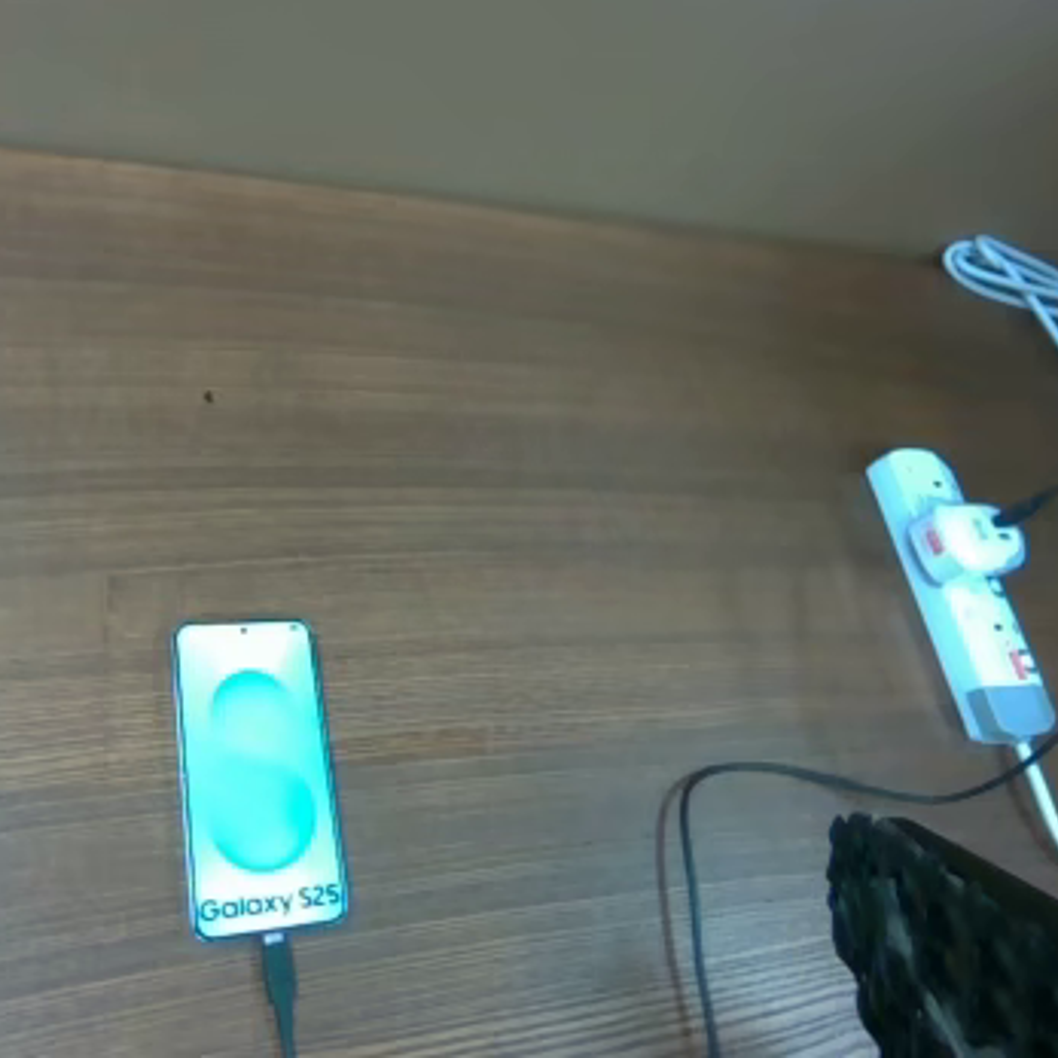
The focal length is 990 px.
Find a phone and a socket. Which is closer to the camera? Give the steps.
Phone: at (257, 779), depth ~ 46.1 cm
Socket: at (983, 647), depth ~ 63.0 cm
Comparison: 46.1 < 63.0
Closer: phone
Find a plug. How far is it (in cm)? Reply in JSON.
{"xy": [961, 541], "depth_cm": 62.8}
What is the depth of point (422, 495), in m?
0.572
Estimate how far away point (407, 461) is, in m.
0.581
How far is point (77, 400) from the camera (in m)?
0.529
